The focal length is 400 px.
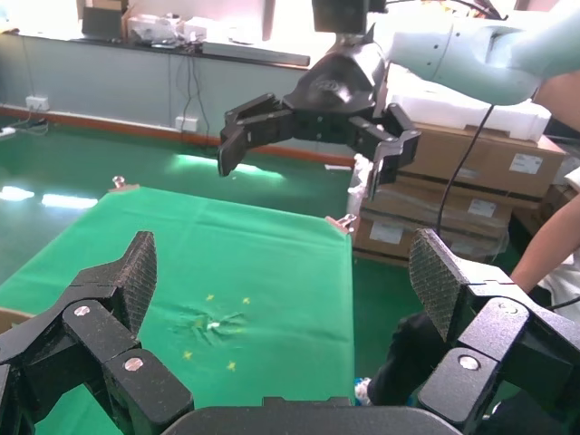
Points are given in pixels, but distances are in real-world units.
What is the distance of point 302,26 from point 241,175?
3.880ft

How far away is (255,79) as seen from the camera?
9.099ft

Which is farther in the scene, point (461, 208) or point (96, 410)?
point (461, 208)

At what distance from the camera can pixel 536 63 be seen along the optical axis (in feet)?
1.707

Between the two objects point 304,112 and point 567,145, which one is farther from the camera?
point 567,145

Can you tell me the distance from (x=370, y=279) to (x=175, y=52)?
2039 mm

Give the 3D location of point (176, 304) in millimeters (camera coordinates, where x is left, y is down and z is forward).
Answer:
(187, 143, 632)

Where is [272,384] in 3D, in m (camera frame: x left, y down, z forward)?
(0.025, 0.228, 0.532)

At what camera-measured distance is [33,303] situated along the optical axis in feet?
1.932

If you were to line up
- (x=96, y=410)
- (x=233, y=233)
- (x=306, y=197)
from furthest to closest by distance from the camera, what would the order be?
(x=306, y=197)
(x=233, y=233)
(x=96, y=410)

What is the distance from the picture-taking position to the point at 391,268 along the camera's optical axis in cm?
196.3

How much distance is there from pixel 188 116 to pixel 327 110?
112.18 inches

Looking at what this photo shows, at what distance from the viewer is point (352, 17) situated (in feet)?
1.063

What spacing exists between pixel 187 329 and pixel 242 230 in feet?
0.973

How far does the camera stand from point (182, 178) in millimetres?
2533

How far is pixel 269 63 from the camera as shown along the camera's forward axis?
8.880 feet

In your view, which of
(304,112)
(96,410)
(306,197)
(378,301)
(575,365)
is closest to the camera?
(575,365)

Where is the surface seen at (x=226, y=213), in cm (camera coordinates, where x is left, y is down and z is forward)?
(14.7, -0.9, 89.3)

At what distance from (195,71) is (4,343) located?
117.07 inches

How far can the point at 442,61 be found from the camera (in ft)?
1.727

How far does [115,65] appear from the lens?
9.271 feet

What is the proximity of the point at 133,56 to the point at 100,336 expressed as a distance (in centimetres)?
313.9
